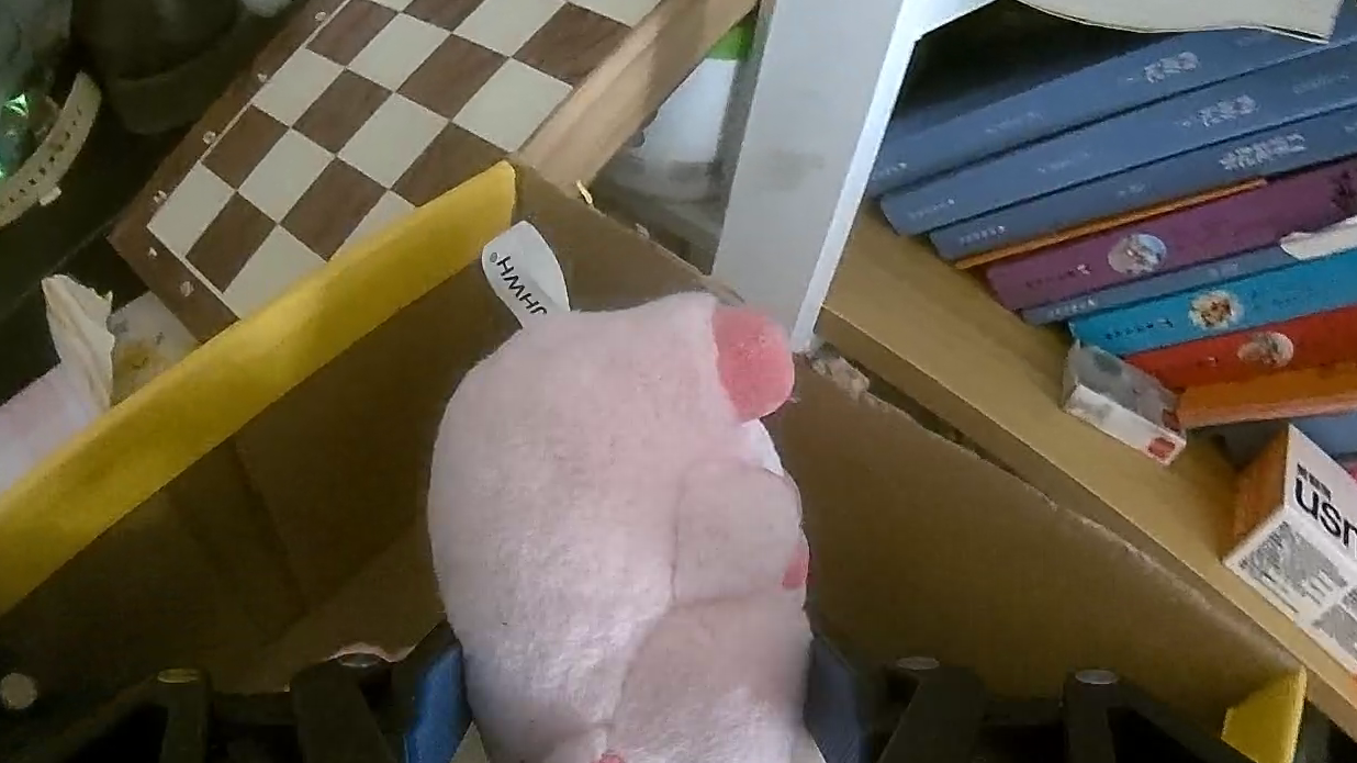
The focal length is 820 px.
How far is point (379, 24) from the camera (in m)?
0.280
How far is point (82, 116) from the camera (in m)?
0.300
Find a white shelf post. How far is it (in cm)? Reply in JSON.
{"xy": [838, 30], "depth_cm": 21.0}
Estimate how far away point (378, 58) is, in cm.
27.4
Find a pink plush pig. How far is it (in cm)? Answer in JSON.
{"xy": [629, 557], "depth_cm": 11.5}
